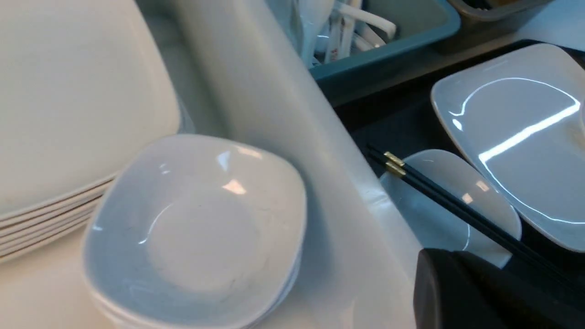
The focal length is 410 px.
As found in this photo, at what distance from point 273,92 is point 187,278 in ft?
0.471

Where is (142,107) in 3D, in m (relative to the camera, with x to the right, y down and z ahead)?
(-0.130, -0.053, 0.354)

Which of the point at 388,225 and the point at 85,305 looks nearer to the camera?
the point at 388,225

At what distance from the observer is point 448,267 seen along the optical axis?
0.103 m

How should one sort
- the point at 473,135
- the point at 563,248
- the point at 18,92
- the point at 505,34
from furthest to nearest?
the point at 505,34 → the point at 473,135 → the point at 563,248 → the point at 18,92

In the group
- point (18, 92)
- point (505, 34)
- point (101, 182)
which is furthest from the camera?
point (505, 34)

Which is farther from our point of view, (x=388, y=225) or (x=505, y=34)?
(x=505, y=34)

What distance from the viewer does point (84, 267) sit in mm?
225

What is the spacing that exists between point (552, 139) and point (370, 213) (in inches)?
14.26

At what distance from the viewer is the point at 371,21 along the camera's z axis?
0.489 m

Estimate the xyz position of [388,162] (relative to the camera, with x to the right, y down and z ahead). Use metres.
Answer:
(0.091, -0.007, 0.398)

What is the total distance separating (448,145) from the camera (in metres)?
0.466

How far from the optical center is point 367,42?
48.8cm

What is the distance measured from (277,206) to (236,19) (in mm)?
165

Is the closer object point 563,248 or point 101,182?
point 101,182

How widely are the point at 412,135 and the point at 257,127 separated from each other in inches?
8.09

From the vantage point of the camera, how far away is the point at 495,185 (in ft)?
1.453

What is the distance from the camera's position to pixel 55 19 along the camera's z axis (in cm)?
38.5

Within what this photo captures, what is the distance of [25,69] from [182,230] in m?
0.223

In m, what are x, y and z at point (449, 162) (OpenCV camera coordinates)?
(0.158, -0.007, 0.422)

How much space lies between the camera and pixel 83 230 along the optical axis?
0.349m

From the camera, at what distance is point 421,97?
0.502 metres

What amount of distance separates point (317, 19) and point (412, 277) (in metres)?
0.356
